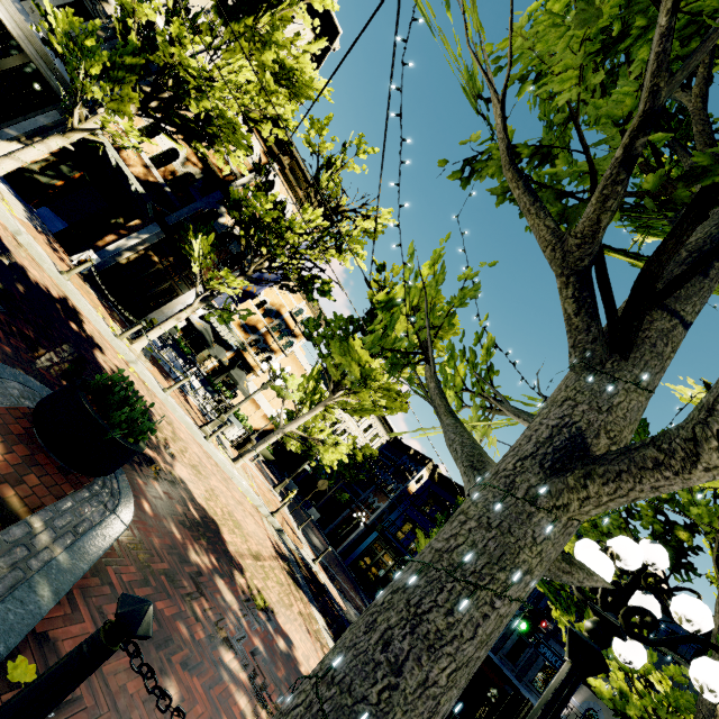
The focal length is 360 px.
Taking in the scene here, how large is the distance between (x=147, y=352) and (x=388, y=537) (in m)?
24.0

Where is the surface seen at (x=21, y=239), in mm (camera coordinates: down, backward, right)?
(-2923, -8781, -8246)

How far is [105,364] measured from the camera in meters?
7.89

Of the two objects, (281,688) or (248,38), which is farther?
(248,38)

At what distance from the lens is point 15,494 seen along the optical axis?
2.74 meters

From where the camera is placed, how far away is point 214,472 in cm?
1012

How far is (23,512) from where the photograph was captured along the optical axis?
8.79 ft

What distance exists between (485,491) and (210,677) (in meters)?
4.03

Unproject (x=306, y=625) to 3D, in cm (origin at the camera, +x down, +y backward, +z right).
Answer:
(569, -770, -114)

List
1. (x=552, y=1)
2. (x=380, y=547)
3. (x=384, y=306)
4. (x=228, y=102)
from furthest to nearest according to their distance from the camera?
(x=380, y=547) > (x=228, y=102) > (x=384, y=306) > (x=552, y=1)

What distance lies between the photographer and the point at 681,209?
306 centimetres

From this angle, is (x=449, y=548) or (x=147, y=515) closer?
(x=449, y=548)

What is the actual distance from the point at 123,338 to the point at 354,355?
707 centimetres

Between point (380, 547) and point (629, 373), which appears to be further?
point (380, 547)

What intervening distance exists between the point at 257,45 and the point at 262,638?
1429cm

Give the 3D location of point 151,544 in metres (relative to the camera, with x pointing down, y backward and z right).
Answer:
(2.20, -4.28, -2.48)

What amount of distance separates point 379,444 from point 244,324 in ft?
73.5

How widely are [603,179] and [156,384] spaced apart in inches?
460

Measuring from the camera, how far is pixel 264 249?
13945mm

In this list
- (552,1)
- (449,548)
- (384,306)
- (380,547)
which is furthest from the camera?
(380,547)

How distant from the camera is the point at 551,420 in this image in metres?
1.26

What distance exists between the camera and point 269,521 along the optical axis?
12.5 metres

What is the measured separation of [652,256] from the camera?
1399 millimetres
